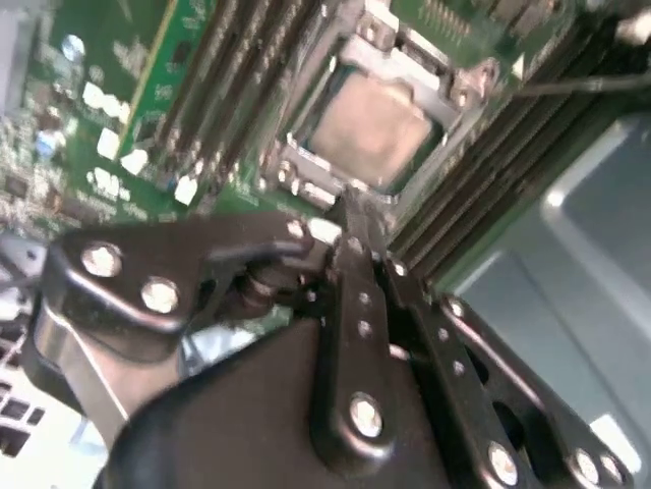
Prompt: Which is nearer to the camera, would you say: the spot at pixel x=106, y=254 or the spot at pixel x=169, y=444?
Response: The spot at pixel x=169, y=444, it seems.

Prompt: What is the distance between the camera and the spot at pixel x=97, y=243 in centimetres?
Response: That's 7.2cm.

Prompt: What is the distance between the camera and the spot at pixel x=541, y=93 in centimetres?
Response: That's 17.0cm.

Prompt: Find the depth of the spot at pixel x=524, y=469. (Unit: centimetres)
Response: Close to 6.8cm.

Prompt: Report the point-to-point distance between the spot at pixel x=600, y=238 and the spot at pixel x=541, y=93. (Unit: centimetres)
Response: Somewhere around 6.6cm.

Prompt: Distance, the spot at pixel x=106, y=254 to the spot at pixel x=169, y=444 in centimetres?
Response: I get 3.6cm.

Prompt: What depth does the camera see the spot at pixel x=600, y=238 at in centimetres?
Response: Looks like 16.5cm.

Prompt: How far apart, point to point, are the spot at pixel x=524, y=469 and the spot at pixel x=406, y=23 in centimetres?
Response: About 15.2cm.

